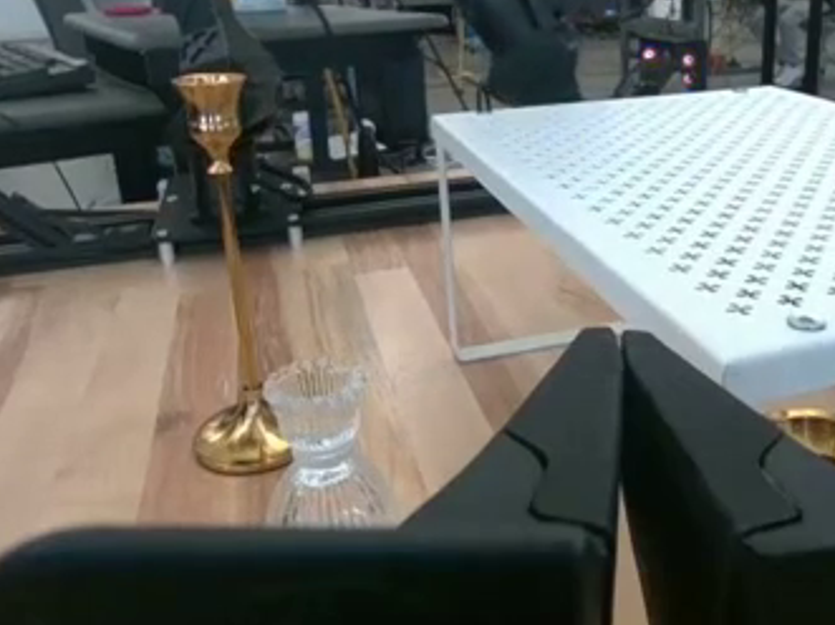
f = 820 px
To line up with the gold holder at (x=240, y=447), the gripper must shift left.
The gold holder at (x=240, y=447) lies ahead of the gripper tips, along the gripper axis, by 10 inches.
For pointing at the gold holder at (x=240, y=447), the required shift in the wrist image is down.
